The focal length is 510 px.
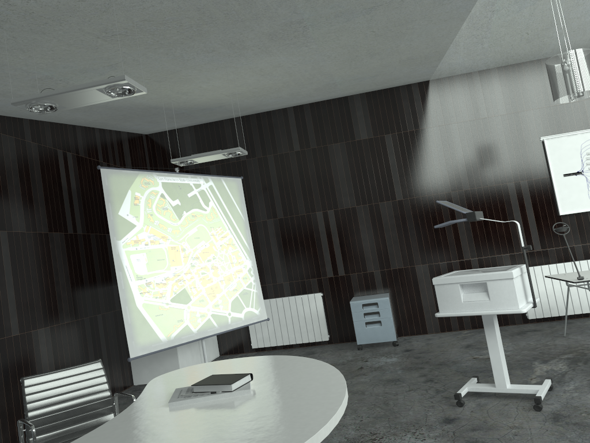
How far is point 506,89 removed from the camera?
21.4 ft

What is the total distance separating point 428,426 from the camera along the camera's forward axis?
3.38 m

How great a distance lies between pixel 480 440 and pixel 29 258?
393cm

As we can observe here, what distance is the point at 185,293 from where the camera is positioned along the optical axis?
5.30 metres

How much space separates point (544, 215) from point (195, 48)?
484 centimetres

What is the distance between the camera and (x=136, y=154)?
23.0 feet

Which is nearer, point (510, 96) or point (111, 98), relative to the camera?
point (111, 98)

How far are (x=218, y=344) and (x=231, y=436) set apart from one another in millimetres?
5793

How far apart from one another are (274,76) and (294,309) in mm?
3205

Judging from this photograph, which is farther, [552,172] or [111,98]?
[552,172]

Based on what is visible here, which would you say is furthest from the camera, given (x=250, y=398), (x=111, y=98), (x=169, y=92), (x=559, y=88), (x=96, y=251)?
(x=96, y=251)

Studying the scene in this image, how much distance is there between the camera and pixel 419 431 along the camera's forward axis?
10.9 feet

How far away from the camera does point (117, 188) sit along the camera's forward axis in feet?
16.0

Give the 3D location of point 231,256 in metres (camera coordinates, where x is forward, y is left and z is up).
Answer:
(5.97, 0.74, -0.41)

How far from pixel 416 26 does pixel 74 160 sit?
149 inches

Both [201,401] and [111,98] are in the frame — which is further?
[111,98]

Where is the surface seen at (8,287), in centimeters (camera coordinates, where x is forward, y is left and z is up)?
(427, 239, -55)

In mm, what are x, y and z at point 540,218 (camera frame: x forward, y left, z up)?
(6336, -3047, 39)

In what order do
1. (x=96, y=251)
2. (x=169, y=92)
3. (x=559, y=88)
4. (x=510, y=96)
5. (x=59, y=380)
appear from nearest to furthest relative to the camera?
1. (x=59, y=380)
2. (x=559, y=88)
3. (x=169, y=92)
4. (x=96, y=251)
5. (x=510, y=96)

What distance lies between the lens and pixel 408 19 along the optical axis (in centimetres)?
368

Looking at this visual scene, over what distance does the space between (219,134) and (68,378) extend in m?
4.70

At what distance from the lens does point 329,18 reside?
3343 mm

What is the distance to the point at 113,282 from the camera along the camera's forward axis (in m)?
5.84
